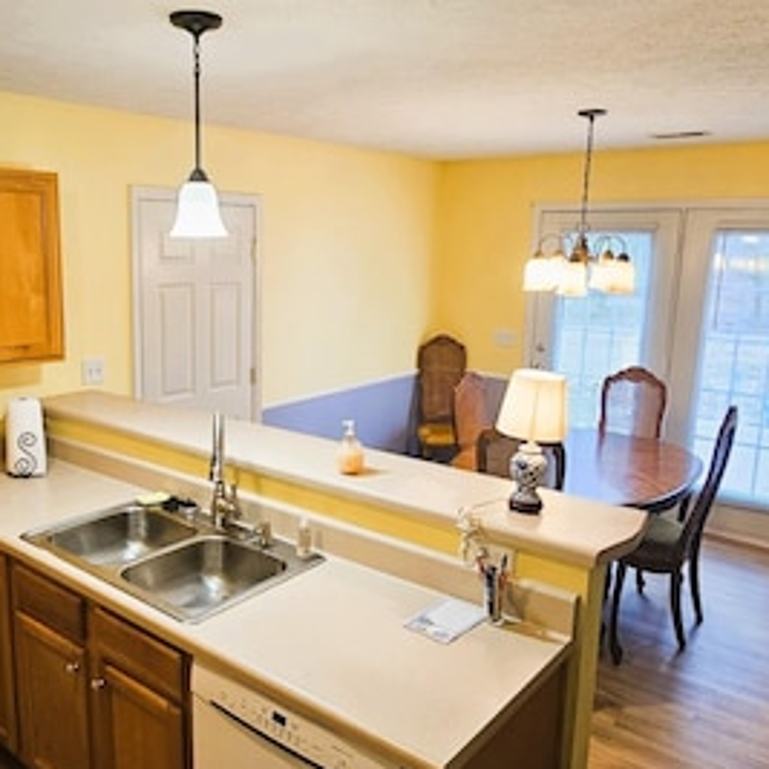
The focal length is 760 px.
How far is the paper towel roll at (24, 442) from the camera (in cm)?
302.7
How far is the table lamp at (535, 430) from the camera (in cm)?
197.2
